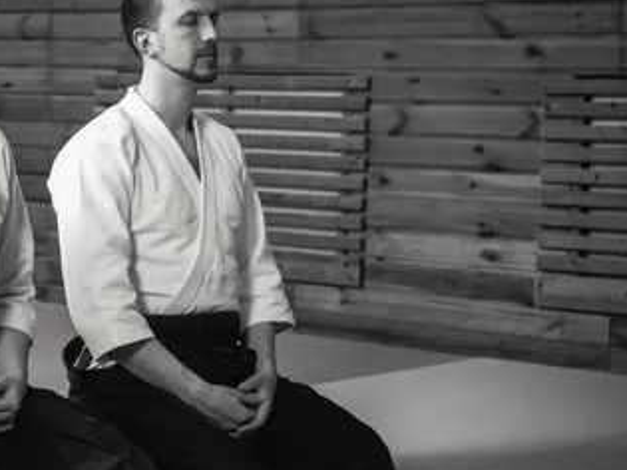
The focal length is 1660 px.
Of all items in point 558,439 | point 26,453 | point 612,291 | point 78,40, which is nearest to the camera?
point 26,453

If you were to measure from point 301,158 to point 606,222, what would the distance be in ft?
4.34

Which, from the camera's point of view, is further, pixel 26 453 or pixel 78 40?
pixel 78 40

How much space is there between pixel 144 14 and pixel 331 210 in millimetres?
2721

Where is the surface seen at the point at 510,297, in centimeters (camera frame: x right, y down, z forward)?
(70, 22, 597)

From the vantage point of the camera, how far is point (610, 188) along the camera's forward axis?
5.72 m

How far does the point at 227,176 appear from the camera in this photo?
384cm

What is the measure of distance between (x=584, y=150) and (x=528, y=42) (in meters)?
0.43

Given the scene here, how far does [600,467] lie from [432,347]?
1965 mm

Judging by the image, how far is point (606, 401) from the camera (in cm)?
515

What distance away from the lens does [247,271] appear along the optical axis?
392 centimetres

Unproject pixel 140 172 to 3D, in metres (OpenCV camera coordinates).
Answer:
(-0.39, -0.14, 3.70)

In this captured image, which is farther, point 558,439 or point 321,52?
point 321,52

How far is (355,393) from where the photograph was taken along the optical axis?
5.16 m

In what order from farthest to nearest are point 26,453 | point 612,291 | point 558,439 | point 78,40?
point 78,40
point 612,291
point 558,439
point 26,453

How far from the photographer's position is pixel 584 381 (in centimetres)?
549

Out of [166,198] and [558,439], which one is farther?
[558,439]

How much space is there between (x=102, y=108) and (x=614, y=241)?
2.46m

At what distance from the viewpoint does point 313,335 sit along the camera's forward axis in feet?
21.1

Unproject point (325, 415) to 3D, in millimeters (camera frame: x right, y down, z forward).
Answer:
(28, 415, 3820)

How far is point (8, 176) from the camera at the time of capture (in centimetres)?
336

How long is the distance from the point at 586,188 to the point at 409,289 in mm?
832

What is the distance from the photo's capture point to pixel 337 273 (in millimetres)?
6392
